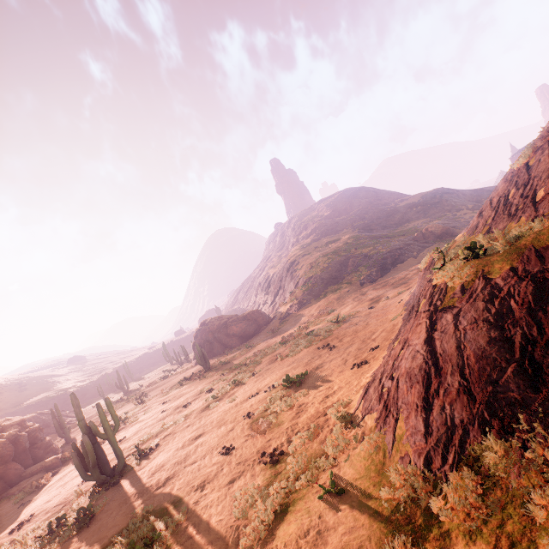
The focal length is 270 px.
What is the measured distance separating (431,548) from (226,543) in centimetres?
388

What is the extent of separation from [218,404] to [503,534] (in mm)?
13243

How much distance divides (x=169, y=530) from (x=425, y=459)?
6.08 m

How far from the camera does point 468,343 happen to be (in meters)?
5.30

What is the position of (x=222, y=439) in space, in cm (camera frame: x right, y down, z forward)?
(-193, 614, 1021)

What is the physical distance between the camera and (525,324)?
482 centimetres

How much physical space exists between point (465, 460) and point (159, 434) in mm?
14451

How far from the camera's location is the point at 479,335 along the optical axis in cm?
524

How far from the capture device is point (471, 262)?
6535 mm

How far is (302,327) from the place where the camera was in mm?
26641

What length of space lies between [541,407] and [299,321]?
26099mm

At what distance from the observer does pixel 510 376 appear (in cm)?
461

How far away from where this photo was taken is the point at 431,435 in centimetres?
504

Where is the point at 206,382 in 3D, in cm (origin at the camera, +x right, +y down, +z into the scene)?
(-542, 855, 2180)

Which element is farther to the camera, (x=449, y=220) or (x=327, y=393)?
(x=449, y=220)

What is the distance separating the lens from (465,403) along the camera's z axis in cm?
487

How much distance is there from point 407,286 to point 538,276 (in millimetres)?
18299

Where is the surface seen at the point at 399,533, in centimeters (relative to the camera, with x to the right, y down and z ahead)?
(188, 390, 412)

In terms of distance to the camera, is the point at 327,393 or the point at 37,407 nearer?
the point at 327,393

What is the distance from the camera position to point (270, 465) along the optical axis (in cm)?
729

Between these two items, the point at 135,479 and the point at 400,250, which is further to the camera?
the point at 400,250

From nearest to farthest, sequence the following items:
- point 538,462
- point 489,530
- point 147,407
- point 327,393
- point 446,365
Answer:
point 489,530 → point 538,462 → point 446,365 → point 327,393 → point 147,407

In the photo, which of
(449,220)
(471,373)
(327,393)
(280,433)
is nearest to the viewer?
(471,373)
